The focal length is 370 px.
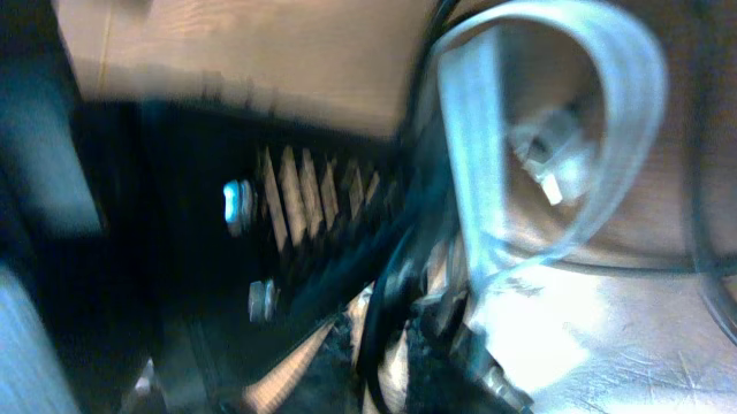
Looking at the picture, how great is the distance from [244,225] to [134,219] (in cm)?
1.9

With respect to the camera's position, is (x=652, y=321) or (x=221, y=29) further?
(x=221, y=29)

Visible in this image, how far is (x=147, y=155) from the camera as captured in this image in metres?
0.06

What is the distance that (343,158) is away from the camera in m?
0.09

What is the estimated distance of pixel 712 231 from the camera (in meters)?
0.15

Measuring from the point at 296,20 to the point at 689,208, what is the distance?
1.046 feet

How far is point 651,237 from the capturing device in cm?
16.2

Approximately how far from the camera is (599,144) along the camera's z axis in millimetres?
171

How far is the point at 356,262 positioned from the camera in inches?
3.60

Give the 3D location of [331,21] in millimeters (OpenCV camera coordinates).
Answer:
(-28, -152, 307)

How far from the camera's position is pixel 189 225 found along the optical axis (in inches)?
2.70

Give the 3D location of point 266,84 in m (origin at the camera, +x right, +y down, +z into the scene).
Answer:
(-0.096, -0.118, 0.364)

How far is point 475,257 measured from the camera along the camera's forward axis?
20.8 cm

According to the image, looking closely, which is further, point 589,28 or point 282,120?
point 589,28

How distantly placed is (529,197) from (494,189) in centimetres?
1.8

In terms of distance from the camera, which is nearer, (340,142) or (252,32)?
(340,142)

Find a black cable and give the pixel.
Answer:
[392,288]

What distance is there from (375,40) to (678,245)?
219 mm
